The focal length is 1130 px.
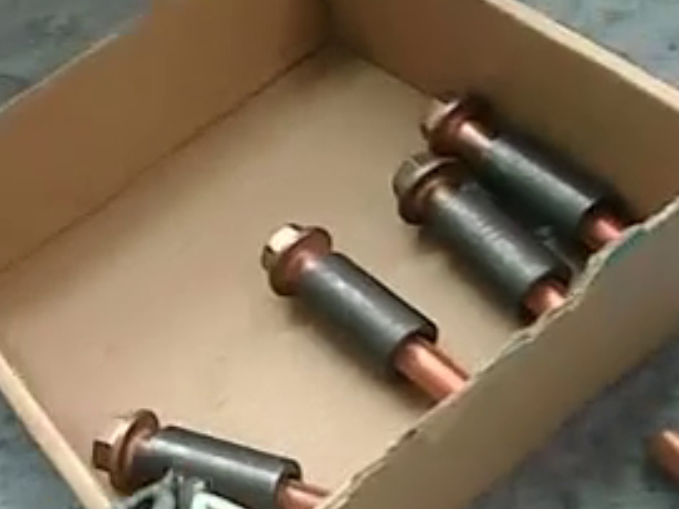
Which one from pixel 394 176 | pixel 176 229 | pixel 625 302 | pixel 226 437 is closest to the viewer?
pixel 625 302

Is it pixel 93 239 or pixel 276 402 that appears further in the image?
pixel 93 239

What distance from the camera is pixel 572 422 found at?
0.27 metres

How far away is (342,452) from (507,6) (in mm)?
115

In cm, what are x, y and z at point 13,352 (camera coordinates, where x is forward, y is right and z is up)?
(31.0, -9.1, -2.7)

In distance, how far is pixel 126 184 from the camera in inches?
13.47

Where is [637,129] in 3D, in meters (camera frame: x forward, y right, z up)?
(0.267, 0.067, 0.028)

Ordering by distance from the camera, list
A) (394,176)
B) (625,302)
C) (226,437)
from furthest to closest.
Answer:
1. (394,176)
2. (226,437)
3. (625,302)

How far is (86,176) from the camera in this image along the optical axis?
330 mm

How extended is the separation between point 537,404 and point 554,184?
0.06 meters

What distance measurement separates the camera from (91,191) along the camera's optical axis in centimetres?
33.4

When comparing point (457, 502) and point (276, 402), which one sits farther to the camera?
point (276, 402)

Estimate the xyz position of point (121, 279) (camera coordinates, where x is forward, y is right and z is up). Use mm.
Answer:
(320, -62, -7)

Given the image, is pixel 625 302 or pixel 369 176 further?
pixel 369 176

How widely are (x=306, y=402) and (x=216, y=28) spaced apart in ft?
0.38

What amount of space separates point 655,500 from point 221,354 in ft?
0.37

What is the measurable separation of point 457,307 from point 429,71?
0.08 metres

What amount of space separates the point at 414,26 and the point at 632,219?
0.271ft

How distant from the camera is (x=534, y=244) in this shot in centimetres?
27.8

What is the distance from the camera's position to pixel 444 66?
12.71 inches

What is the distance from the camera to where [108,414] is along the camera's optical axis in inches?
11.48

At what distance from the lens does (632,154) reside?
0.894 feet

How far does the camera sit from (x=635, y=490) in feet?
0.83
